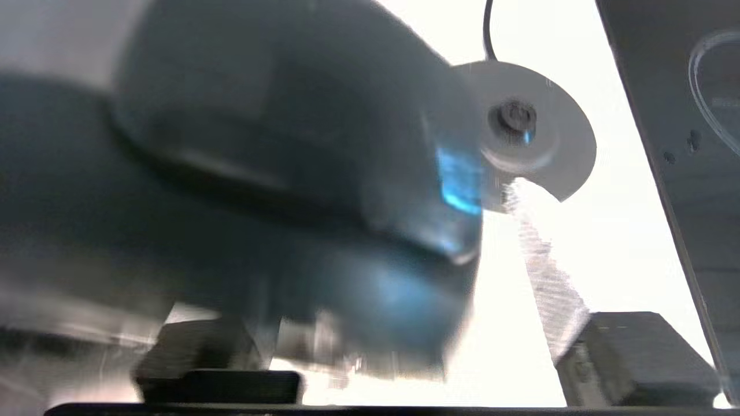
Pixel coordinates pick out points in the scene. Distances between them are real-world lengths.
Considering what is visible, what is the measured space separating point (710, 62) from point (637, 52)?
2.87 inches

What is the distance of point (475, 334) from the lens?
0.835 feet

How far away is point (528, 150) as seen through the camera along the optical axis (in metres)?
0.294

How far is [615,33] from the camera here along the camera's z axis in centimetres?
36.6

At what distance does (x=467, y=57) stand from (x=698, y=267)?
0.244 metres

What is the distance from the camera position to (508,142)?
29.5cm

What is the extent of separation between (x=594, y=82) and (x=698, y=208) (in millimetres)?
136

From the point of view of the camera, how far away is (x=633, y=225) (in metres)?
0.279

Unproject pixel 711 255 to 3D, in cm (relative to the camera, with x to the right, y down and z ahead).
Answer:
(25.2, 3.0, 27.3)

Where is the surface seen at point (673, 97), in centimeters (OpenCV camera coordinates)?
(27.4, -10.5, 33.6)

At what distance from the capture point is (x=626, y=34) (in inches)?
14.39

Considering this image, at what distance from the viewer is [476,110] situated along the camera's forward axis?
0.999 ft

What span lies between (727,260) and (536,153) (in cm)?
15.6

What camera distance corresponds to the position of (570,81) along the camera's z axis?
33.7 cm

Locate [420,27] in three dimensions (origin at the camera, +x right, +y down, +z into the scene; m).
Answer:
(0.046, -0.173, 0.345)

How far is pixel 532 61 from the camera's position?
34.3 cm

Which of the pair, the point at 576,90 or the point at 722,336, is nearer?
the point at 722,336

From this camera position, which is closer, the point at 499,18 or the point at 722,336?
the point at 722,336

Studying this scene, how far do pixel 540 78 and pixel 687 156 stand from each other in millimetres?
137

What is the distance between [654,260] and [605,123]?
122 mm

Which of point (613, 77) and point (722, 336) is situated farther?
point (613, 77)
